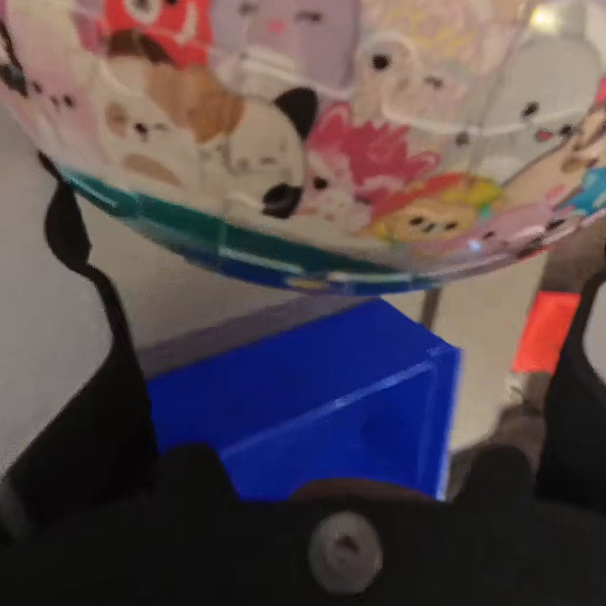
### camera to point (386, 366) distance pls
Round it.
I'd say 19 in.

